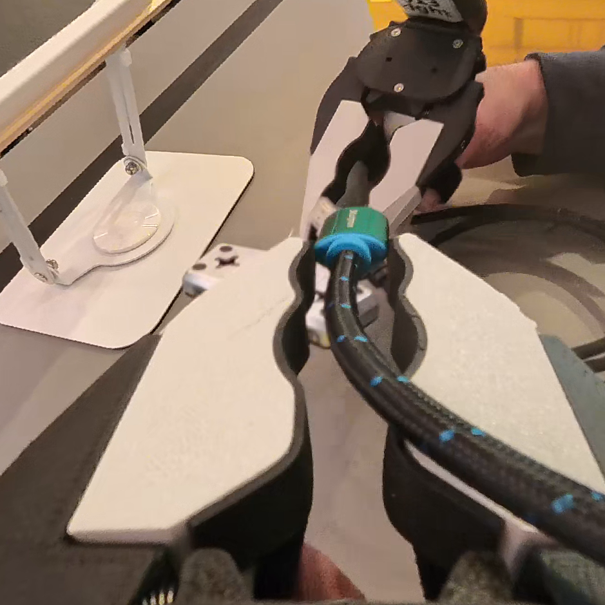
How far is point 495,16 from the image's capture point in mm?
415

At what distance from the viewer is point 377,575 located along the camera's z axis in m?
0.267

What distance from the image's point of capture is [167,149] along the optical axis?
1.859 feet

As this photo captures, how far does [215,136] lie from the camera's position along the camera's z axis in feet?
1.837

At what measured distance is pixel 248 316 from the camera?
0.099m

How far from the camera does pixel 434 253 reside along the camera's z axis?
11.4 cm
